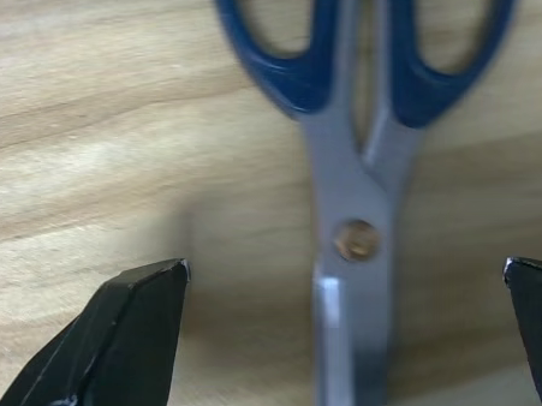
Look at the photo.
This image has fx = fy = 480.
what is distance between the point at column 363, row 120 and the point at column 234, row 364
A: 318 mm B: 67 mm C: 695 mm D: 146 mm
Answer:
B
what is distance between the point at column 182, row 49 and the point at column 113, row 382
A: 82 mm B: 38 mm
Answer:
A
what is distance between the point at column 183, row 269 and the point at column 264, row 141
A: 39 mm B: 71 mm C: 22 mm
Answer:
A
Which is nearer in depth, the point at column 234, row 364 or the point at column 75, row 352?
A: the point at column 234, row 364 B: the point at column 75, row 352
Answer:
B
